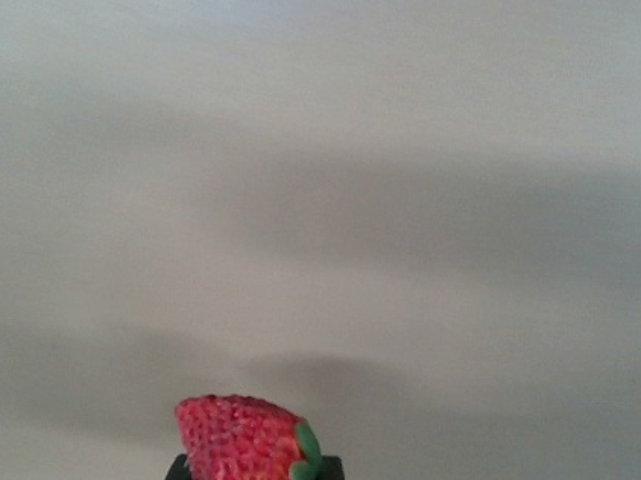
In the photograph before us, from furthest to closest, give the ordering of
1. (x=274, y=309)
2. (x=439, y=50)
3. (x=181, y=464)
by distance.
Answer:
(x=274, y=309), (x=439, y=50), (x=181, y=464)

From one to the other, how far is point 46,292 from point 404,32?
0.139 meters

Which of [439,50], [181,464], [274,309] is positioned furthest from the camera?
[274,309]

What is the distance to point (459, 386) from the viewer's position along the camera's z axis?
198 millimetres

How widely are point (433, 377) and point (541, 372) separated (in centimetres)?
3.6

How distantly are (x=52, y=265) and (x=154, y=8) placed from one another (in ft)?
0.283

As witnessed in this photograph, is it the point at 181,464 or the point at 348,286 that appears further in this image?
the point at 348,286

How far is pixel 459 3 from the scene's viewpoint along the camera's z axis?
0.550 ft

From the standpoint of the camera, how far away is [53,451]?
0.207 metres

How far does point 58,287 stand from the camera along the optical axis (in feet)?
0.624

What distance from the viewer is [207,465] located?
0.135 meters

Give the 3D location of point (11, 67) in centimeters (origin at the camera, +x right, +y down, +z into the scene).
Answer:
(-9.1, -5.1, 17.3)

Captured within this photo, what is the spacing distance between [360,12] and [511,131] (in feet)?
0.181

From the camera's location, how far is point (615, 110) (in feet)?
0.573

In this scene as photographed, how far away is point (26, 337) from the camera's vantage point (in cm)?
19.5

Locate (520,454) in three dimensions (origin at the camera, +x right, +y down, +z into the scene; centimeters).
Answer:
(7.0, 7.6, 20.5)

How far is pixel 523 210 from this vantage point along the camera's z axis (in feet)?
0.598

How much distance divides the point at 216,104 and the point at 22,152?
0.206 ft

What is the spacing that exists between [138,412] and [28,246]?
0.223 feet

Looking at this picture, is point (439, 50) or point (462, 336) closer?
point (439, 50)

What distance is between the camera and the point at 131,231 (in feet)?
0.608

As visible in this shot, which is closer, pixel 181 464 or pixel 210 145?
pixel 181 464

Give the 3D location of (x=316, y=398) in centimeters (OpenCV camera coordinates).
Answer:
(-0.1, 5.5, 20.0)
